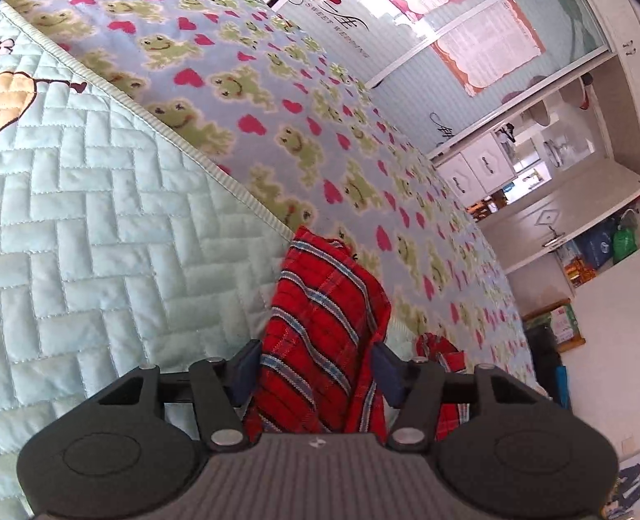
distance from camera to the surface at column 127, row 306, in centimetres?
12.1

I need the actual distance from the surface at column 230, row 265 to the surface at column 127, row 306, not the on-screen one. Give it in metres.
0.068

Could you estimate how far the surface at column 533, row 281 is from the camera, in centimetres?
192.1

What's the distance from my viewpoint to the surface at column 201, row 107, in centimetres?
22.7

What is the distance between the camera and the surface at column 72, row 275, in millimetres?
106

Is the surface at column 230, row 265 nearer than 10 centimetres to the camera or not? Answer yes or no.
No.

